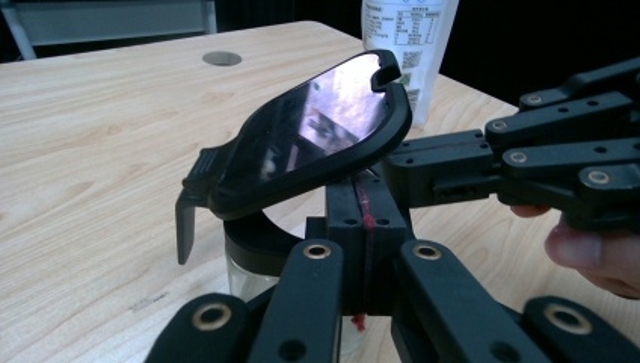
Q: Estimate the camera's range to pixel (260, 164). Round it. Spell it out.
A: Twelve centimetres
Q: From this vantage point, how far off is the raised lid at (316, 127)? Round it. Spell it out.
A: Twelve centimetres
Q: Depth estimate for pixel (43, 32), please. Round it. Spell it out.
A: One hundred twenty-two centimetres
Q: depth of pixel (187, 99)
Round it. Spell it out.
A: Thirty-four centimetres
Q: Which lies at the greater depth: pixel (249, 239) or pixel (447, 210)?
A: Pixel (447, 210)
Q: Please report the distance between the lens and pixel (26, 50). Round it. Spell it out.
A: One hundred twenty centimetres
